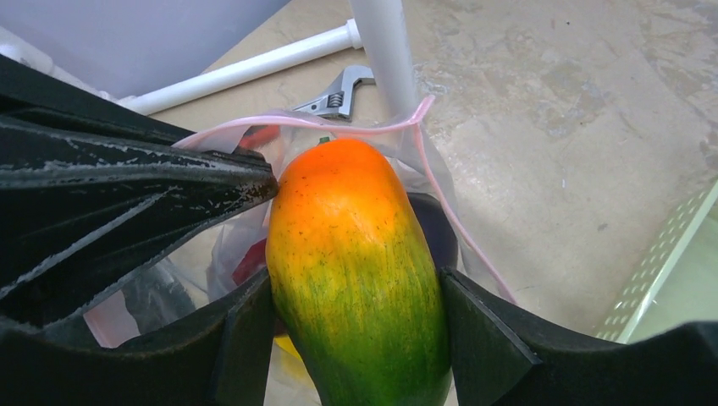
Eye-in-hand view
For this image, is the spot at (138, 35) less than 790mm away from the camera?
yes
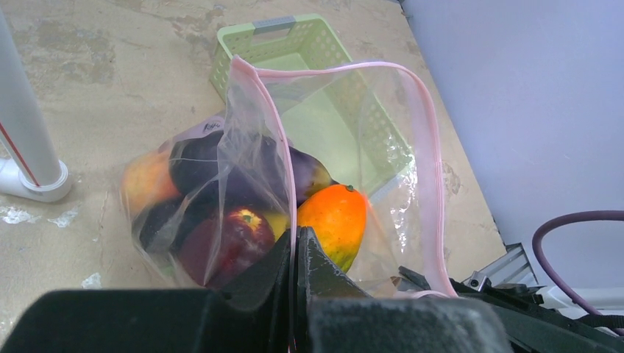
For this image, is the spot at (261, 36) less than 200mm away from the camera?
no
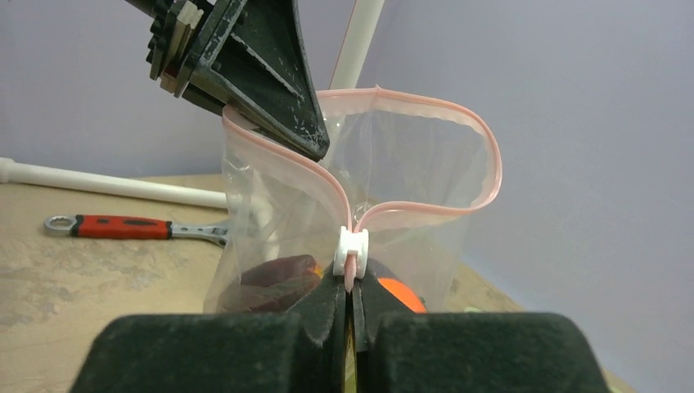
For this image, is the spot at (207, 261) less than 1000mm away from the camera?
yes
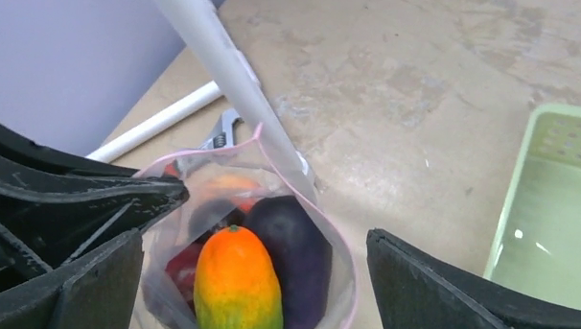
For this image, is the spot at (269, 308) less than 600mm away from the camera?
yes
